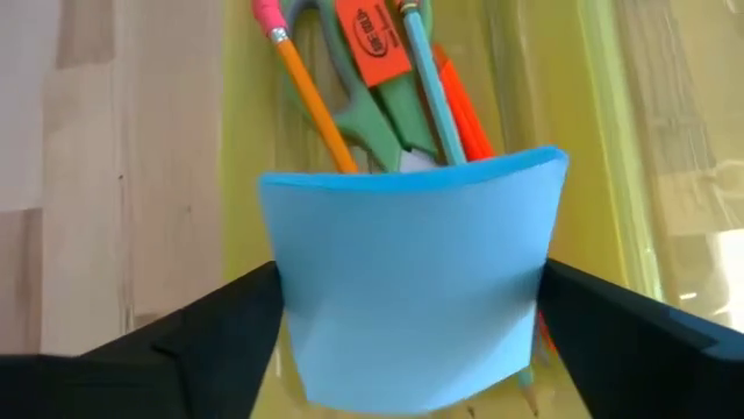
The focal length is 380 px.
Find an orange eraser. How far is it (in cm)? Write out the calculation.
Position in the image: (378, 48)
Edges: (350, 45), (394, 27)
Size in pixels = sqrt((394 - 350)^2 + (45 - 27)^2) = 48 px
True size: about 2.0 cm
Distance from the camera = focal length * true size / size in pixels = 380 * 2.0 / 48 = 15.8 cm
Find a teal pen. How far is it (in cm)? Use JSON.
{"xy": [443, 116], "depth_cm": 15.5}
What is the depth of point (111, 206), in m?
0.172
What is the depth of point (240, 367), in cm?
7.9
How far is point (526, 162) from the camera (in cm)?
8.2
